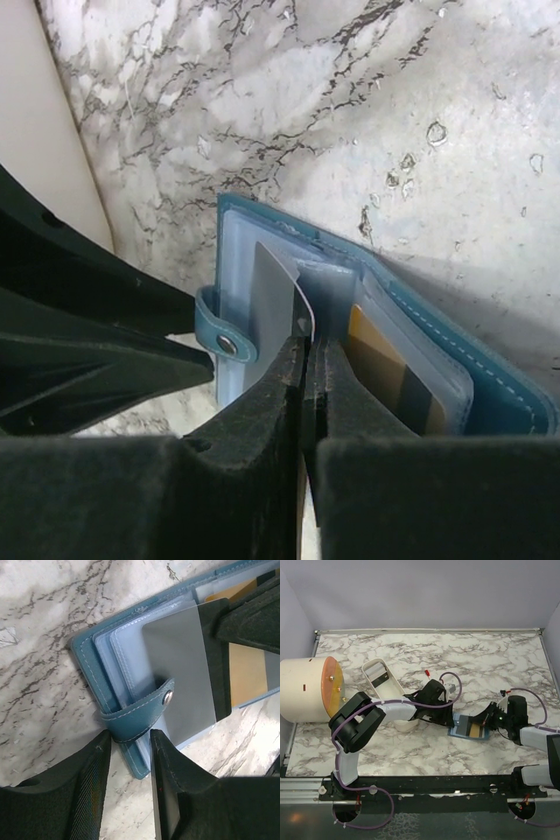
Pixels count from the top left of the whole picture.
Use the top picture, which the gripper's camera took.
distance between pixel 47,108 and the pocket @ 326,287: 11 inches
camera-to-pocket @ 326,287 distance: 6 inches
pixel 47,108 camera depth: 13 inches
